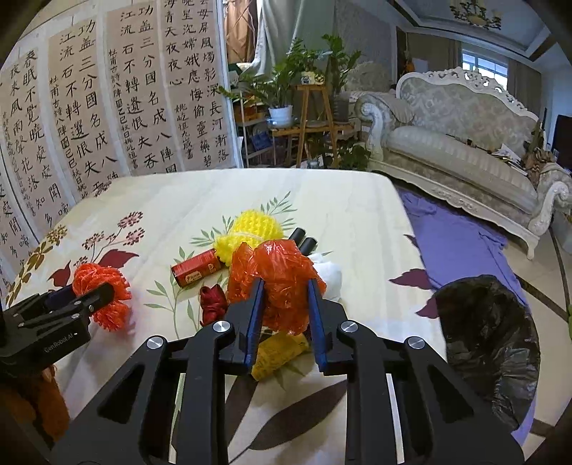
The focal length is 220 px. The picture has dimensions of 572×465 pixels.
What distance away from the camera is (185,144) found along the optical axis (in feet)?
3.243

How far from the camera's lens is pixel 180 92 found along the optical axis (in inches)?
32.60

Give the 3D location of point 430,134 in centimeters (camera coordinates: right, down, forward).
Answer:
(105.0, -70.5, 124.7)

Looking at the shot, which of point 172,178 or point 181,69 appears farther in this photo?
point 181,69

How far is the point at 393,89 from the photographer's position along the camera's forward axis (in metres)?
2.882

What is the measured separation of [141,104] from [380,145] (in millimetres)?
1594

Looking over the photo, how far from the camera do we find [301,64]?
44.02 inches

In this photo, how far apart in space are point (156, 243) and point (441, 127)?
7.162 feet

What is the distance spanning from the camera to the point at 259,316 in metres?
0.093

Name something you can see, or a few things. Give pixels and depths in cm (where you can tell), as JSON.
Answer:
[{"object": "yellow foam net", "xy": [251, 231]}, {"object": "purple cloth", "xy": [458, 243], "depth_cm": 103.2}, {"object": "red tube", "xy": [196, 268], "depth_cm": 20.9}, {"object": "dark red wrapper", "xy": [212, 304], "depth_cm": 17.2}, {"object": "calligraphy screen", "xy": [107, 107]}, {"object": "sofa", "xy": [465, 143], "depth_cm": 117.5}]

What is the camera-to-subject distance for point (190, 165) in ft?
3.470

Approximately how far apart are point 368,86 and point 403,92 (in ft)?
4.442

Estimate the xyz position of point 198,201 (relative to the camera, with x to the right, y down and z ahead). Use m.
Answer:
(-0.149, -0.050, 0.352)

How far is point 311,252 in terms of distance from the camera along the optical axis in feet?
0.793

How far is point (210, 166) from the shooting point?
114.9 cm

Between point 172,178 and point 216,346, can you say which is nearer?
point 216,346

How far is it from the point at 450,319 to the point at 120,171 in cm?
125.6

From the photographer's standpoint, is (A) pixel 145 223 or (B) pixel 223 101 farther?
(B) pixel 223 101
